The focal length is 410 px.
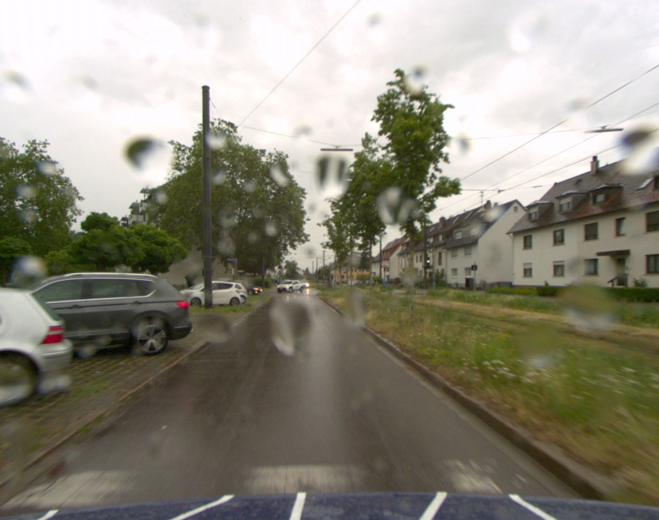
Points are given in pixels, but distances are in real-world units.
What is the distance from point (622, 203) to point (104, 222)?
34343 mm

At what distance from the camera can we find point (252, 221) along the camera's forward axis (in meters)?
48.0

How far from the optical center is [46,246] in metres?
49.7

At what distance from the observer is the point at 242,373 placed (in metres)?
7.22

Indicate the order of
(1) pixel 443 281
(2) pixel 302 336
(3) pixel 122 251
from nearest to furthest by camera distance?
(2) pixel 302 336
(3) pixel 122 251
(1) pixel 443 281

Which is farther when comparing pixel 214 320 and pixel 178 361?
pixel 214 320

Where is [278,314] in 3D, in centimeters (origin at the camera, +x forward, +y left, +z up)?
(1968, 259, -263)

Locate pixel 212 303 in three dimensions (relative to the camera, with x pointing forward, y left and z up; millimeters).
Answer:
(20435, 5979, -2233)

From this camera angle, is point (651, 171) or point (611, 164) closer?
point (651, 171)

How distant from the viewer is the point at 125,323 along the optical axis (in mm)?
7666

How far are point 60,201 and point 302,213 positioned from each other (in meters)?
29.9

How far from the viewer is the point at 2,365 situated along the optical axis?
4.72 metres

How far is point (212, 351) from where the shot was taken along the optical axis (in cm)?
951

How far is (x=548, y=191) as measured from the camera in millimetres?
46253

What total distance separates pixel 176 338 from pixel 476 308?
16629 mm

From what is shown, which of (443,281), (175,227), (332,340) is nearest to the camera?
(332,340)

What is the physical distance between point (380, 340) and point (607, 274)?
29895 mm

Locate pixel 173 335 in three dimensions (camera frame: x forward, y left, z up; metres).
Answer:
(8.27, 3.26, -1.58)

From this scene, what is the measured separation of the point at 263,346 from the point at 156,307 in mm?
2942

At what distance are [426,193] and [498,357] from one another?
224 inches

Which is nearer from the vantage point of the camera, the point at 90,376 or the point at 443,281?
the point at 90,376

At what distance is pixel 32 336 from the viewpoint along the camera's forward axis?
190 inches

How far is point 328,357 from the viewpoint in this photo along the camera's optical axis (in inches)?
332
